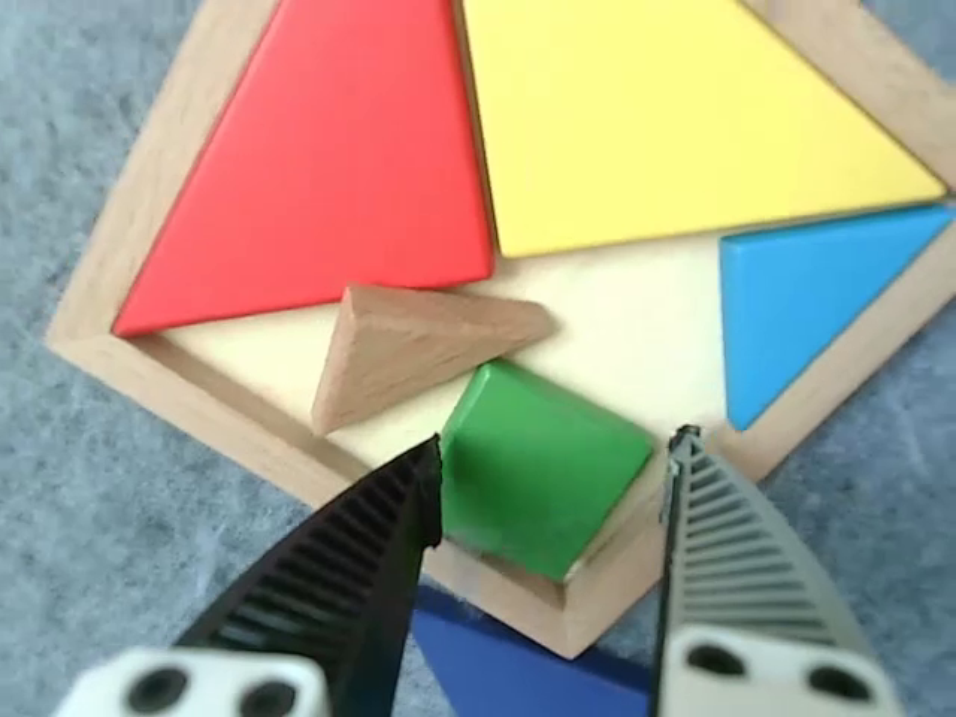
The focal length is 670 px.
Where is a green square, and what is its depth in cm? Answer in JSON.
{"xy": [531, 478], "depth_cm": 12.8}
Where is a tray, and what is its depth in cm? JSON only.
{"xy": [112, 341], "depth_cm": 12.1}
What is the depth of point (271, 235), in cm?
11.0
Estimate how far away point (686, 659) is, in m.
0.074
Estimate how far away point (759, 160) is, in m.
0.101
